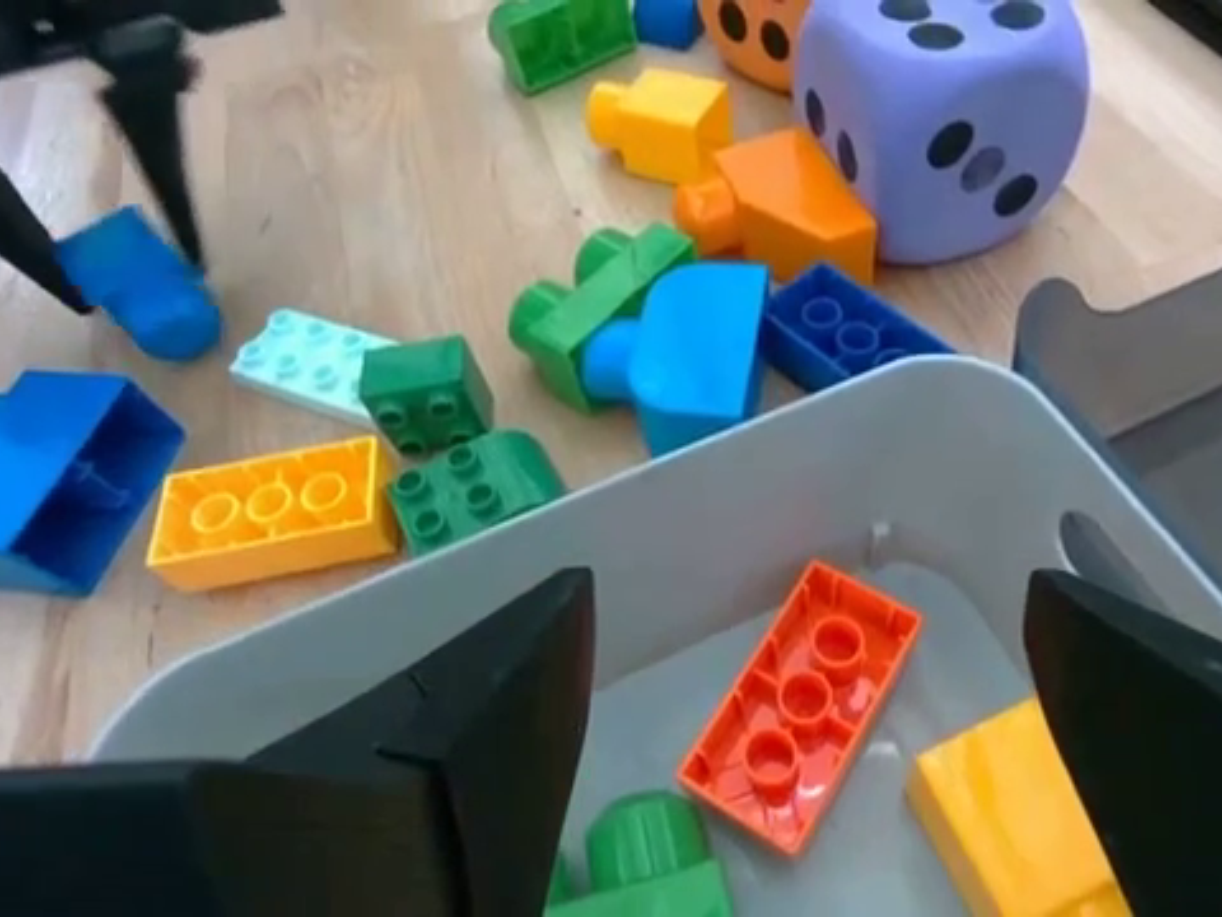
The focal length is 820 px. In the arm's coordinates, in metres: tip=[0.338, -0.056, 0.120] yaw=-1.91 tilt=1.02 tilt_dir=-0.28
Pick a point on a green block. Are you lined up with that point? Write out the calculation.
Green block: at (561, 314)
Where the gripper would land if lowered straight down: (823, 803)
Gap right in the picture ≈ -0.074 m
Gap up in the picture ≈ 0.146 m
Picture right, in the arm's axes = (cos(yaw), sin(yaw)) = (cos(-1.91), sin(-1.91)) = (-0.333, -0.943)
Picture up, in the arm's axes = (-sin(yaw), cos(yaw)) = (0.943, -0.333)
Move = gap right * picture right + gap up * picture up = -0.074 * (-0.333, -0.943) + 0.146 * (0.943, -0.333) = (0.162, 0.021) m
New position = tip + move = (0.338, -0.056) + (0.162, 0.021) = (0.500, -0.035) m
Distance to move = sqrt(0.162^2 + 0.021^2) = 0.163 m
Lined up (within 0.02 m)? 0.163 >= 0.02, so no
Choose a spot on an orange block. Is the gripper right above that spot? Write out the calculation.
Orange block: at (775, 212)
Where the gripper would land if lowered straight down: (823, 803)
Gap right in the picture ≈ -0.004 m
Gap up in the picture ≈ 0.192 m
Picture right, in the arm's axes = (cos(yaw), sin(yaw)) = (cos(-1.91), sin(-1.91)) = (-0.333, -0.943)
Picture up, in the arm's axes = (-sin(yaw), cos(yaw)) = (0.943, -0.333)
Move = gap right * picture right + gap up * picture up = -0.004 * (-0.333, -0.943) + 0.192 * (0.943, -0.333) = (0.182, -0.060) m
New position = tip + move = (0.338, -0.056) + (0.182, -0.060) = (0.520, -0.116) m
Distance to move = sqrt(0.182^2 + (-0.060)^2) = 0.192 m
Lined up (within 0.02 m)? 0.192 >= 0.02, so no
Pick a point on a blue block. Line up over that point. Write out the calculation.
Blue block: at (62, 444)
Where the gripper would land if lowered straight down: (823, 803)
Gap right in the picture ≈ -0.221 m
Gap up in the picture ≈ 0.102 m
Picture right, in the arm's axes = (cos(yaw), sin(yaw)) = (cos(-1.91), sin(-1.91)) = (-0.333, -0.943)
Picture up, in the arm's axes = (-sin(yaw), cos(yaw)) = (0.943, -0.333)
Move = gap right * picture right + gap up * picture up = -0.221 * (-0.333, -0.943) + 0.102 * (0.943, -0.333) = (0.170, 0.174) m
New position = tip + move = (0.338, -0.056) + (0.170, 0.174) = (0.508, 0.118) m
Distance to move = sqrt(0.170^2 + 0.174^2) = 0.243 m
Lined up before moving (within 0.02 m)? 0.243 >= 0.02, so no
